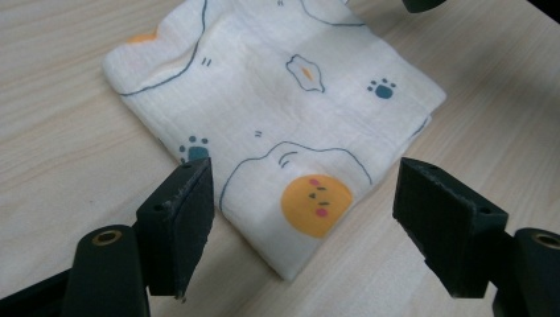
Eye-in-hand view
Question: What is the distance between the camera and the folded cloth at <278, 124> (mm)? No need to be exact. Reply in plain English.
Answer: The camera is 151 mm from the folded cloth at <278, 124>.

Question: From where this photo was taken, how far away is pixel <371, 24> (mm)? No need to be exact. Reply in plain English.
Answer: Roughly 219 mm from the viewpoint.

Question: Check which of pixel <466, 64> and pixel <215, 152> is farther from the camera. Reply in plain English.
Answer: Pixel <466, 64> lies farther out.

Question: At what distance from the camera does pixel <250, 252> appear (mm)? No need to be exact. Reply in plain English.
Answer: The camera is 134 mm from pixel <250, 252>.

